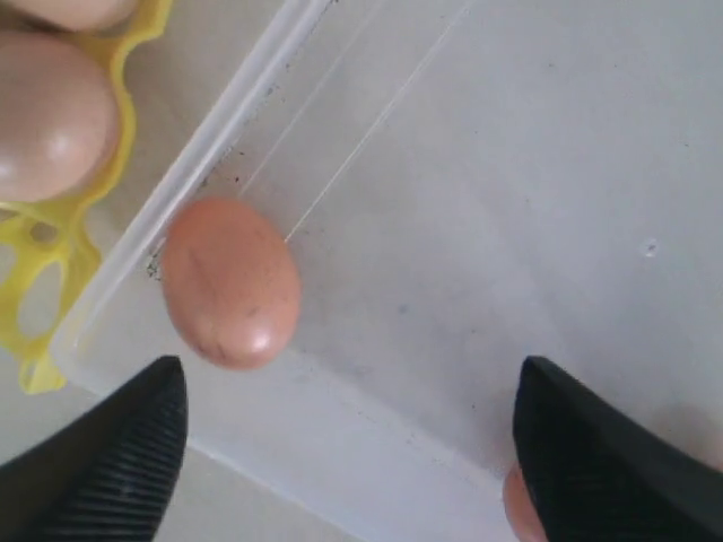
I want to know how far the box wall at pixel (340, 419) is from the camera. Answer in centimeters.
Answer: 23.7 centimeters from the camera.
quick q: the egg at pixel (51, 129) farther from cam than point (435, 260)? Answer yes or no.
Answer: No.
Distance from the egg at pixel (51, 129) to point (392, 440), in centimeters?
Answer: Somewhere around 17.9 centimeters.
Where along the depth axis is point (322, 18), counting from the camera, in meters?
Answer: I'd say 0.192 meters.
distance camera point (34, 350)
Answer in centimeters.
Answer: 17.7 centimeters or so.
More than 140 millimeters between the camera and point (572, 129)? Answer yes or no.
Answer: Yes.
